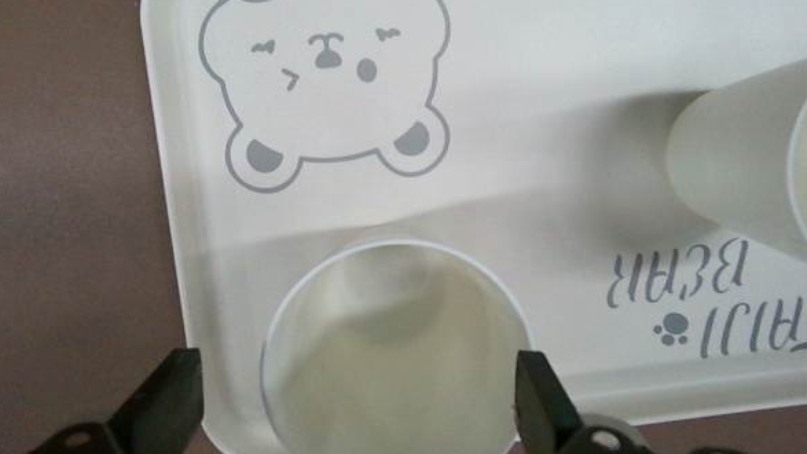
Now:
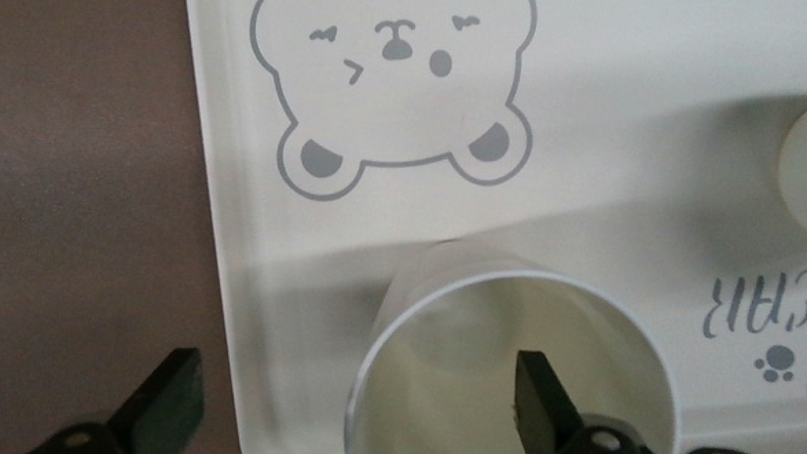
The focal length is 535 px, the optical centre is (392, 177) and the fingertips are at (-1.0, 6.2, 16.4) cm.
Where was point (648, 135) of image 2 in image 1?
[552, 130]
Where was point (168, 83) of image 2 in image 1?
[127, 92]
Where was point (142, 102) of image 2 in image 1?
[105, 109]
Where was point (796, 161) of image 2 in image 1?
[682, 149]
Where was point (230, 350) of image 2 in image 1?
[186, 330]
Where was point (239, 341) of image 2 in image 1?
[195, 322]
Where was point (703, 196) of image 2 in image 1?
[601, 182]
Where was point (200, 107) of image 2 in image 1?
[154, 114]
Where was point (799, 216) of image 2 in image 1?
[686, 198]
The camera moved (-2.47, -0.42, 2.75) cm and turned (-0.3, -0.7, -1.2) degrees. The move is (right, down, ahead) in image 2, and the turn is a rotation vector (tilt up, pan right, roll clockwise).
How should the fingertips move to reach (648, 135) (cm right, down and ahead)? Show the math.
In image 1: (552, 130)
Lens distortion: small
Without the rotation = (552, 130) rotated by (0.3, 0.7, 1.2) degrees = (560, 130)
Shift in x = 560 - 648 = -88 px
Pixels from centre = 560 - 392 = 168 px
Depth = (focal length · move right - pixels from centre · move ahead) / shift = (535 · (-2.47) - 168 · 2.75) / (-88) = (-1321.45 - 462) / (-88) = -1783.45 / (-88) = 20.3 cm
Right of the camera = (x - centre x) · depth / focal length = (648 - 392) · 20.3 / 535 = 9.7 cm
Down from the camera = (y - centre y) · depth / focal length = (135 - 177) · 20.3 / 535 = -1.6 cm
From the fingertips = (right, down, depth) - fingertips = (9.7, -1.6, 20.3) - (-1.0, 6.2, 16.4) = (10.7, -7.8, 3.9) cm
Between the fingers? no
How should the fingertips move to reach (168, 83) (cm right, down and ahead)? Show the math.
In image 1: (127, 92)
Lens distortion: small
Without the rotation = (127, 92) rotated by (0.3, 0.7, 1.2) degrees = (137, 84)
Shift in x = 137 - 168 = -31 px
Pixels from centre = 137 - 392 = -255 px
Depth = (focal length · move right - pixels from centre · move ahead) / shift = (535 · (-2.47) - (-255) · 2.75) / (-31) = (-1321.45 - (-701.25)) / (-31) = -620.2 / (-31) = 20.0 cm
Right of the camera = (x - centre x) · depth / focal length = (168 - 392) · 20.0 / 535 = -8.4 cm
Down from the camera = (y - centre y) · depth / focal length = (83 - 177) · 20.0 / 535 = -3.5 cm
From the fingertips = (right, down, depth) - fingertips = (-8.4, -3.5, 20.0) - (-1.0, 6.2, 16.4) = (-7.4, -9.7, 3.6) cm
Between the fingers? no
